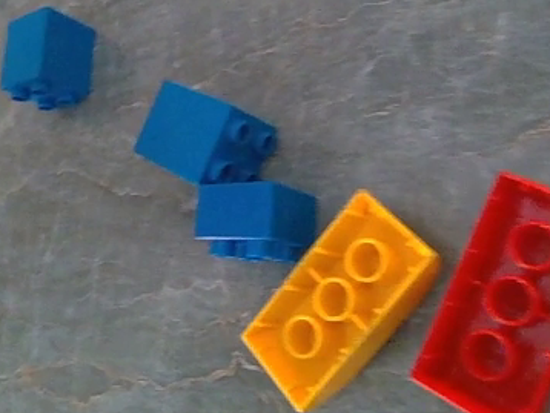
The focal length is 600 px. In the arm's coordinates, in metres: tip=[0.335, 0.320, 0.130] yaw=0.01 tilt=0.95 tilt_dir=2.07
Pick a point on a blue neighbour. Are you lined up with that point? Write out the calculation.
Blue neighbour: at (255, 217)
Going straight down, the gripper lands at: (460, 360)
Error right in the picture ≈ -0.058 m
Error up in the picture ≈ 0.046 m
Picture right, in the arm's axes = (cos(yaw), sin(yaw)) = (cos(0.01), sin(0.01)) = (1.000, 0.010)
Picture up, in the arm's axes = (-sin(yaw), cos(yaw)) = (-0.010, 1.000)
Move = error right × picture right + error up × picture up = -0.058 × (1.000, 0.010) + 0.046 × (-0.010, 1.000) = (-0.058, 0.045) m
Goal = tip + move = (0.335, 0.320) + (-0.058, 0.045) = (0.277, 0.365) m
Distance to move = √((-0.058)² + 0.045²) = 0.073 m
Lined up (within 0.02 m)? 0.073 ≥ 0.02, so no
